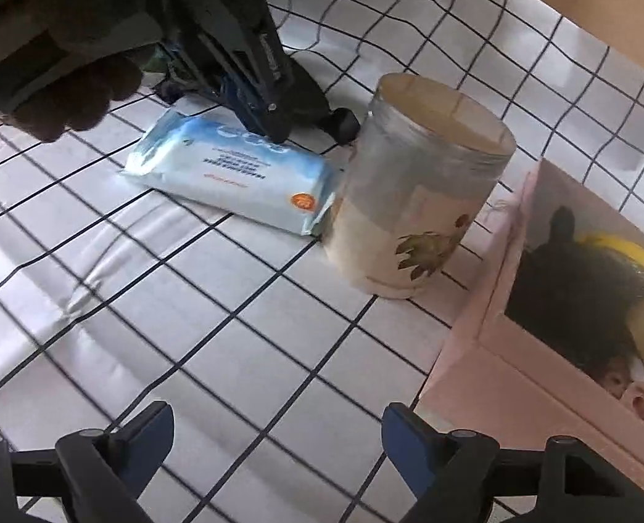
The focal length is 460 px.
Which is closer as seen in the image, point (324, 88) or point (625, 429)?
point (625, 429)

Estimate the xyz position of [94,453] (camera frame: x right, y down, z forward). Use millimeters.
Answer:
(-43, 37, 75)

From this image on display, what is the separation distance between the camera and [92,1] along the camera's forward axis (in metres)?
0.144

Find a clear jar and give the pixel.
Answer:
(417, 193)

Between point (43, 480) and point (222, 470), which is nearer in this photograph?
point (43, 480)

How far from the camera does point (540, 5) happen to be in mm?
310

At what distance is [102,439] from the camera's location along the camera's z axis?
0.086 meters

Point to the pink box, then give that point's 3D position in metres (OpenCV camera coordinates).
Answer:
[546, 379], at (0.096, 0.047, 0.173)

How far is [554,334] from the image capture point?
0.200 meters

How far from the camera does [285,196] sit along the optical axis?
0.268m

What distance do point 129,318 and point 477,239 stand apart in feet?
0.787

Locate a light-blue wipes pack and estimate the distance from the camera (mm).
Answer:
(226, 175), 270 mm

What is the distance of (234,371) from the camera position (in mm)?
202

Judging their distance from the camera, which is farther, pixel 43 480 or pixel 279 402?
pixel 279 402

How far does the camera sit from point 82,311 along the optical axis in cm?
19.7

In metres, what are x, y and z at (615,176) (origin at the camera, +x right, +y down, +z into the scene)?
(0.283, -0.088, 0.373)

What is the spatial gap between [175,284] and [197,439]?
0.084 metres

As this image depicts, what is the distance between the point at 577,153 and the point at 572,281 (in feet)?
0.763

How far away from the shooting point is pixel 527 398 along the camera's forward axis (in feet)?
0.599

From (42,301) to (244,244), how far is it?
11.5cm
